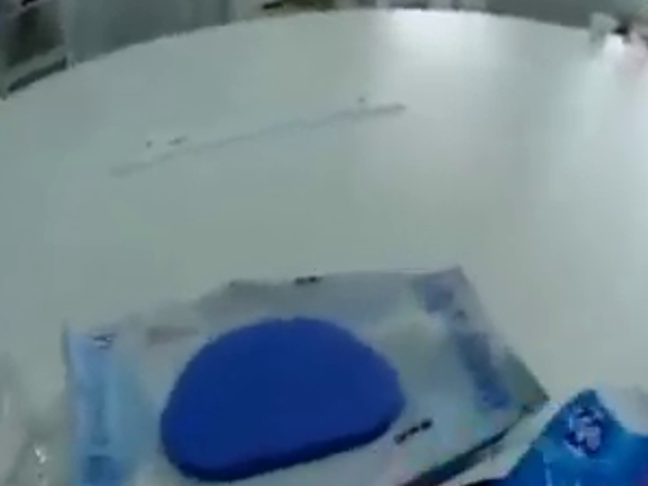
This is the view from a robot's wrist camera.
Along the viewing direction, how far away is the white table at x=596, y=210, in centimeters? 33 centimeters
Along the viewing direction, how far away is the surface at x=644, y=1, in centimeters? 182 centimeters
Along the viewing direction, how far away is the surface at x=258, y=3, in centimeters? 275 centimeters
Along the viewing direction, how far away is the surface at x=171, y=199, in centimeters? 35 centimeters
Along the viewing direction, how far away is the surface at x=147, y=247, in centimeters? 31 centimeters
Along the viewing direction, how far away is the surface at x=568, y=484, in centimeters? 13 centimeters
